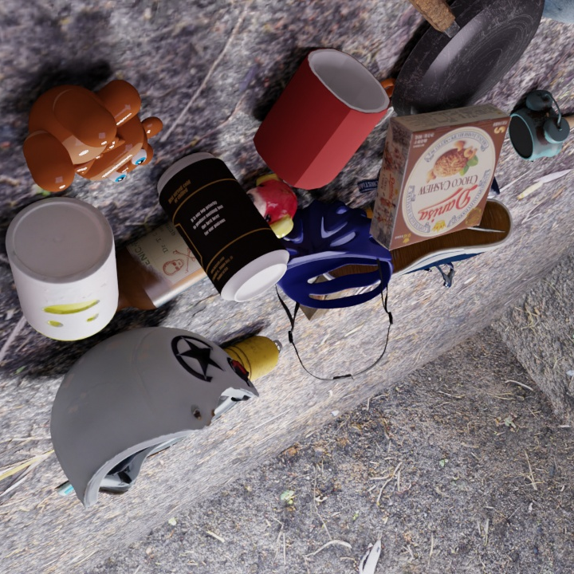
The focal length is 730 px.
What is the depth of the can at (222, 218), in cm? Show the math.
Edges: (175, 162), (267, 290)
True size parallel to the image plane: about 14.3 cm
Apparent size = sqrt((267 - 175)^2 + (290 - 162)^2) = 158 px
Distance = focal length * true size / apparent size = 730 * 14.3 / 158 = 66.1 cm
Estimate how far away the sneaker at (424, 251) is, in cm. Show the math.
Edges: (333, 276), (499, 201)
True size parallel to the image plane: about 27.5 cm
Apparent size = sqrt((499 - 333)^2 + (276 - 201)^2) = 182 px
Distance = focal length * true size / apparent size = 730 * 27.5 / 182 = 110.3 cm
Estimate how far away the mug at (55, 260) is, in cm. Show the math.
Edges: (61, 197), (61, 341)
True size parallel to the image plane: about 12.0 cm
Apparent size = 341 - 197 = 144 px
Distance = focal length * true size / apparent size = 730 * 12.0 / 144 = 60.8 cm
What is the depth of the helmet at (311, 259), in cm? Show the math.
Edges: (331, 200), (334, 380)
True size parallel to the image plane: about 22.4 cm
Apparent size = sqrt((334 - 331)^2 + (380 - 200)^2) = 180 px
Distance = focal length * true size / apparent size = 730 * 22.4 / 180 = 90.8 cm
